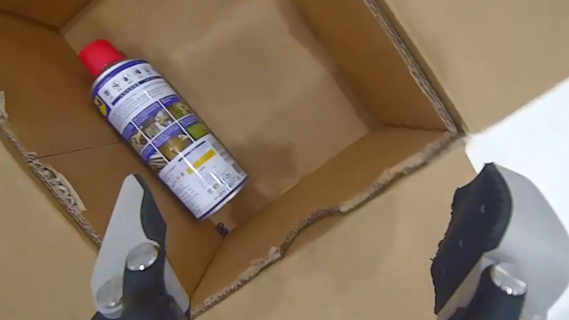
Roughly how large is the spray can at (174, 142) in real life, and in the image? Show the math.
True size ≈ 19.6 cm
Edge pixels: (86, 44), (228, 202)
Size in pixels = √((228 − 86)² + (202 − 44)²) = 212 px
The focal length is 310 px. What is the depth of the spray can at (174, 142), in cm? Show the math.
Depth = focal length × true size ÷ size in pixels = 310 × 19.6 ÷ 212 = 28.7 cm
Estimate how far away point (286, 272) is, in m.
0.201
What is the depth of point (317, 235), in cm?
20.3
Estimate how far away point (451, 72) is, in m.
0.178
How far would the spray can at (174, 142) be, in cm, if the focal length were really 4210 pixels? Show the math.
Depth = focal length × true size ÷ size in pixels = 4210 × 19.6 ÷ 212 = 389.2 cm
